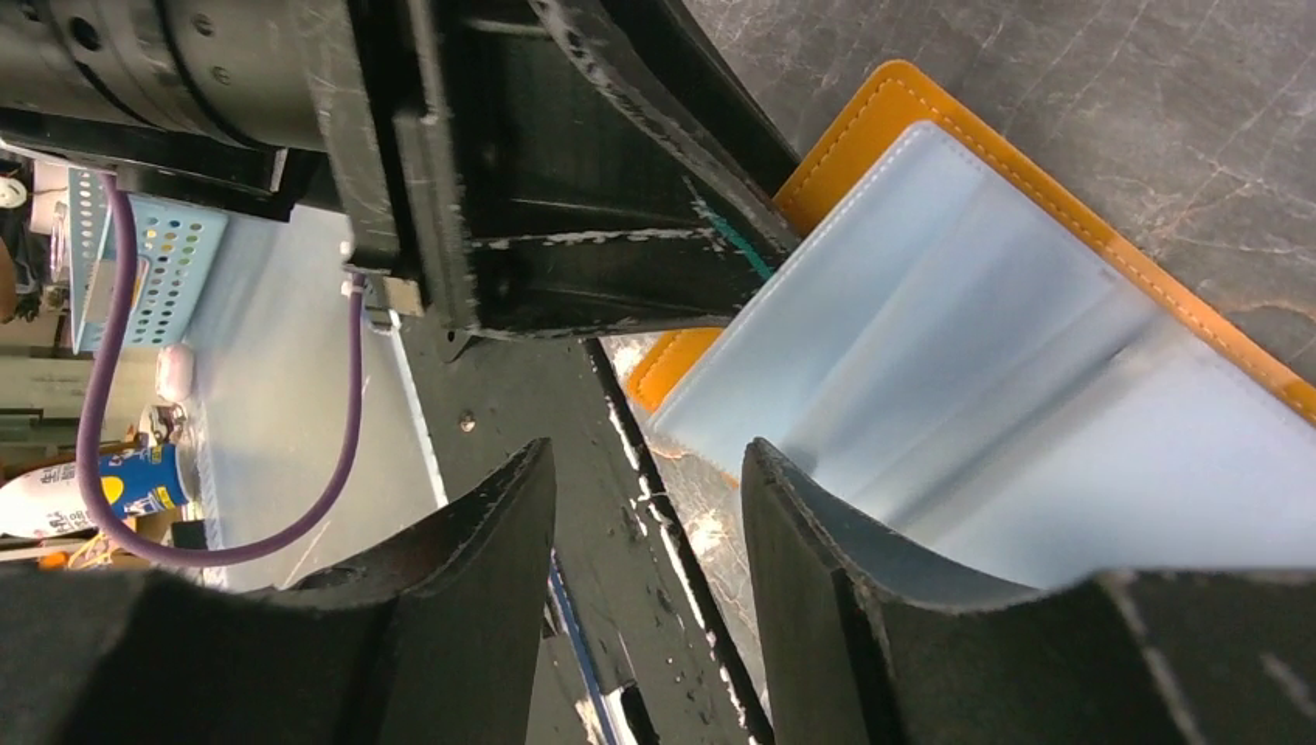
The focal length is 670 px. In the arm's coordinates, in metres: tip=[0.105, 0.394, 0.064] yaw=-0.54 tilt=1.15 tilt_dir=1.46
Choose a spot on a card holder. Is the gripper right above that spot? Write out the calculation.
Card holder: at (993, 396)
Going straight down, the gripper lands at: (788, 446)
Gap right in the image: about 0.059 m
Gap up in the image: about 0.012 m
Image right, in the arm's axes = (cos(yaw), sin(yaw)) = (cos(-0.54), sin(-0.54)) = (0.858, -0.514)
Image up, in the arm's axes = (-sin(yaw), cos(yaw)) = (0.514, 0.858)
Move = gap right * image right + gap up * image up = 0.059 * (0.858, -0.514) + 0.012 * (0.514, 0.858) = (0.057, -0.020) m
New position = tip + move = (0.105, 0.394) + (0.057, -0.020) = (0.162, 0.374) m
Distance to move = sqrt(0.057^2 + (-0.020)^2) = 0.060 m
Lined up (within 0.02 m)? 0.060 >= 0.02, so no
